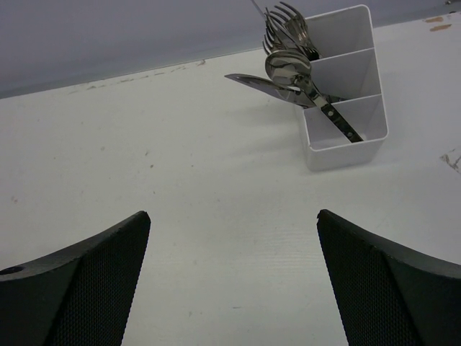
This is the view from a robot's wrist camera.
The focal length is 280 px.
As viewed by the camera, the white cutlery holder @ x=346, y=73 sits, relative to the gripper fingers, on the right.
To line up with the utensil @ x=287, y=66, the gripper should sidestep right.
